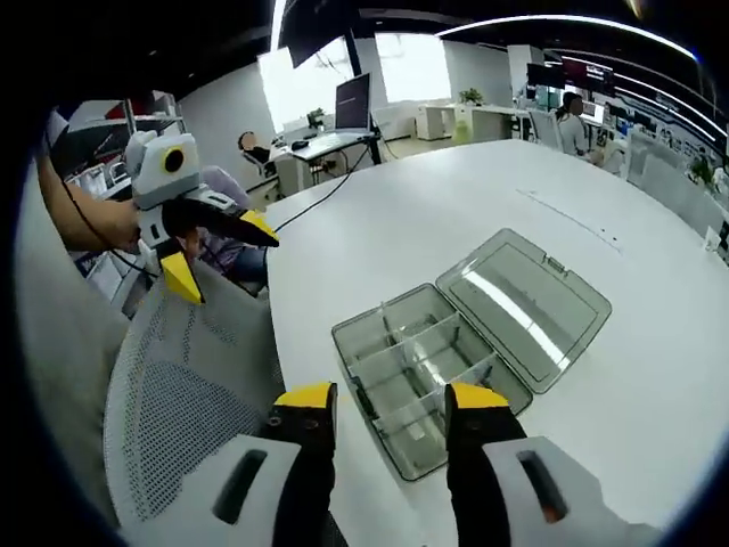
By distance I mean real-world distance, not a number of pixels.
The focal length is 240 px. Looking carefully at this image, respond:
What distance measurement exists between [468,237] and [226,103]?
171.74 inches

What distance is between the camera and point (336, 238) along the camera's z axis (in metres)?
0.453

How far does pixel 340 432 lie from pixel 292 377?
0.089m

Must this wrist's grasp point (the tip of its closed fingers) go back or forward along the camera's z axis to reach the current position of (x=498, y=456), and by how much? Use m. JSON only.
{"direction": "back", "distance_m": 0.080}

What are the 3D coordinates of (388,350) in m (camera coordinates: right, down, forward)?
(0.005, 0.063, 0.199)

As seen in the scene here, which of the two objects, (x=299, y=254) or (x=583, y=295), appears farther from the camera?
(x=299, y=254)

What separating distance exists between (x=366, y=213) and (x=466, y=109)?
3702mm

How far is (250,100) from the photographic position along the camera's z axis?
262.7 centimetres

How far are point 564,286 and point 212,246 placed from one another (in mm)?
1216

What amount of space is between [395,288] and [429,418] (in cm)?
18.0

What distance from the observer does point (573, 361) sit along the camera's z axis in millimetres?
148

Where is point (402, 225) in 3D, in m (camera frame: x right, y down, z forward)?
(0.038, -0.098, 0.449)

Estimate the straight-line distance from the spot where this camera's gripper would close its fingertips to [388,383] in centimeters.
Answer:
11.1

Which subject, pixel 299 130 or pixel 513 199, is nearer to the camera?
pixel 513 199

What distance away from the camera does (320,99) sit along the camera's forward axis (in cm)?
305.9

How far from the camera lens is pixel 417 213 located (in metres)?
0.474

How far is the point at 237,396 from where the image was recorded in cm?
20.4

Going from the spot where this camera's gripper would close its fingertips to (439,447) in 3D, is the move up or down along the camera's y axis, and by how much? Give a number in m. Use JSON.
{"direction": "down", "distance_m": 0.095}

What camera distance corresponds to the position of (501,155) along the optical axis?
0.744 meters

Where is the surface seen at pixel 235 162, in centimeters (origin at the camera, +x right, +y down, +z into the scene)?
(-249.9, -193.3, 316.1)

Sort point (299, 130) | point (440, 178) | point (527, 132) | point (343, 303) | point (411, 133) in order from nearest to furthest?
point (343, 303) < point (440, 178) < point (299, 130) < point (527, 132) < point (411, 133)

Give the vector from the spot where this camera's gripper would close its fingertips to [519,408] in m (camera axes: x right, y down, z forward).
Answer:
(0.094, 0.046, 0.015)

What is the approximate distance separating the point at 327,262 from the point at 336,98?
918 mm

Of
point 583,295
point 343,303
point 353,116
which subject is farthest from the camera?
point 353,116

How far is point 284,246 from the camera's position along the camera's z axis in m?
0.473

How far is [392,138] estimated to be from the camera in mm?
4275

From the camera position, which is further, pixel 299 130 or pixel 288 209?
pixel 299 130
